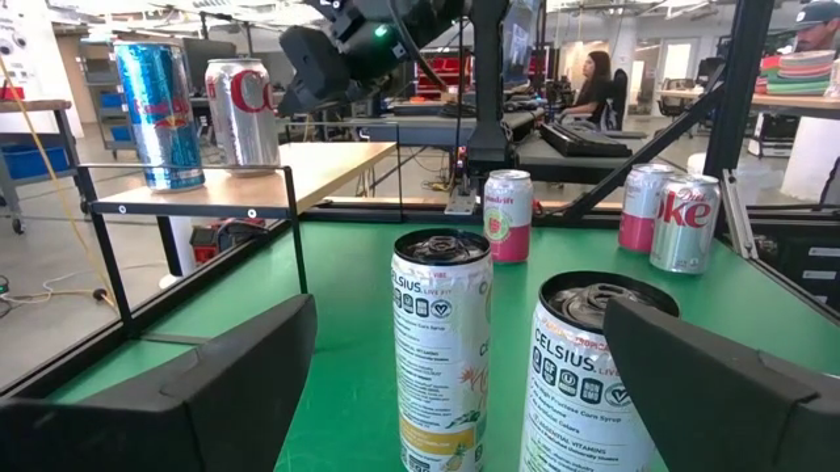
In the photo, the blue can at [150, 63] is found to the left of the gripper.
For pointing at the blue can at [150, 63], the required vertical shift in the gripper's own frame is up.
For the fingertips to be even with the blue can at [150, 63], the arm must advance 0.29m.
